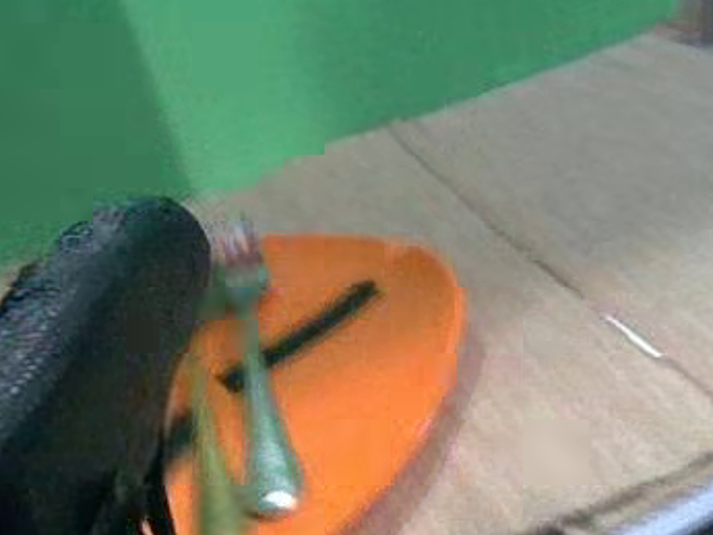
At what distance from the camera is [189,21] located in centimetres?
48.6

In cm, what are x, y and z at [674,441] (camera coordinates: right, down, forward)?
(10.6, 5.8, 28.4)

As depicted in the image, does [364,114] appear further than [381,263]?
Yes

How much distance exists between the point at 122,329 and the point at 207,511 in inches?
9.22

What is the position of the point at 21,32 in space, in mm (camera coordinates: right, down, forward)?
(-186, -131, 464)

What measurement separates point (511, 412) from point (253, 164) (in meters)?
0.283

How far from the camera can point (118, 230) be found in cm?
8.4

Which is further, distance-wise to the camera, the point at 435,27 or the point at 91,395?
the point at 435,27

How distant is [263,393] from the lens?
33.6cm

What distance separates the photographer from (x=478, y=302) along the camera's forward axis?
0.372m

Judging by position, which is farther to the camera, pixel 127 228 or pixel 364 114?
pixel 364 114

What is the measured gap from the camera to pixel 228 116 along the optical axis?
519mm

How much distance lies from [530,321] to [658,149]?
0.535 feet

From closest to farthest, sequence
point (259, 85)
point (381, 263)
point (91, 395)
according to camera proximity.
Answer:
point (91, 395) → point (381, 263) → point (259, 85)

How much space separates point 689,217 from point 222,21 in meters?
0.285

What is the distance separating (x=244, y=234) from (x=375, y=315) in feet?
0.338

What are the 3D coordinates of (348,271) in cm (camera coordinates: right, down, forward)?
(-0.4, 0.2, 40.0)

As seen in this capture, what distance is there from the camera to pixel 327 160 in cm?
52.8

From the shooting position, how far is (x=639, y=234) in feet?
1.281

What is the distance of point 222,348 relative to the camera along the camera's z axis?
373 mm

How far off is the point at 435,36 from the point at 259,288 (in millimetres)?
229

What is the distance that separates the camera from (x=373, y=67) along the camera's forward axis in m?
0.533

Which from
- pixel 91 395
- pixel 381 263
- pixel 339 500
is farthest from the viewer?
pixel 381 263
